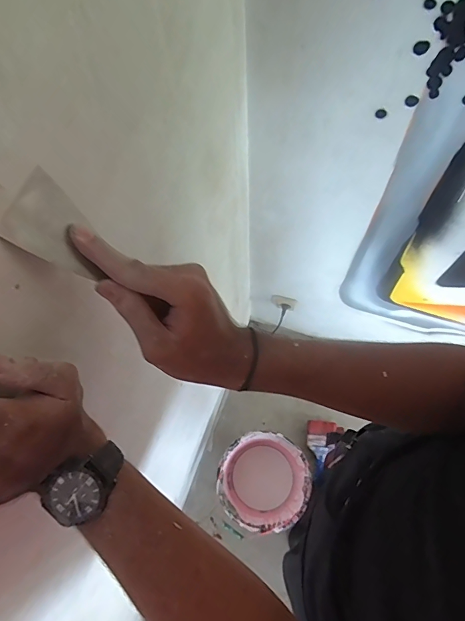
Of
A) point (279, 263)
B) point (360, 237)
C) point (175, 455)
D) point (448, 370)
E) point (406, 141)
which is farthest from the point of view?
point (175, 455)

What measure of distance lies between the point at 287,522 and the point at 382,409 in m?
0.973

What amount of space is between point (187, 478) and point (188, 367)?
108.6cm

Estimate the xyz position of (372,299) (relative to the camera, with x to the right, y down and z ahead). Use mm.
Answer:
(392, -31, 1123)

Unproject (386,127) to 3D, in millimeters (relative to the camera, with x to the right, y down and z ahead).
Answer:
(225, -267, 589)

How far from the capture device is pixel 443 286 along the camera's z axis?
0.964 metres

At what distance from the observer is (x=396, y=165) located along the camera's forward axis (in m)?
0.653

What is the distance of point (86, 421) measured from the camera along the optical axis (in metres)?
0.316

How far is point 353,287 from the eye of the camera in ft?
3.596

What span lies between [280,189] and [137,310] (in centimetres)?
59.6

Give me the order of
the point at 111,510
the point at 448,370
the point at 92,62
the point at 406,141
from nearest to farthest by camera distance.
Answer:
the point at 92,62
the point at 111,510
the point at 448,370
the point at 406,141

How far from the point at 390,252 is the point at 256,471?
92.3 cm

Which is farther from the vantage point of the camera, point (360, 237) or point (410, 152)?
point (360, 237)

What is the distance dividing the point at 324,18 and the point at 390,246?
0.505 meters

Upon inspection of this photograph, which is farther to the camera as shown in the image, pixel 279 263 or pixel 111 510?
pixel 279 263

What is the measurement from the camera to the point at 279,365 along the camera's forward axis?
347 mm

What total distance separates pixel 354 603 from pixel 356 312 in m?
0.982

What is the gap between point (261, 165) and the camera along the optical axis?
0.753m

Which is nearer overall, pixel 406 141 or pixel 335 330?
pixel 406 141

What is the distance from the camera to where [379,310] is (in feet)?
3.875

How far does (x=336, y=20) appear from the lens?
0.478 m

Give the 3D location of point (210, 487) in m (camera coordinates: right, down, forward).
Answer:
(-0.076, 0.618, 1.410)

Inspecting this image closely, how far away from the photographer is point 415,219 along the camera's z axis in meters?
0.769
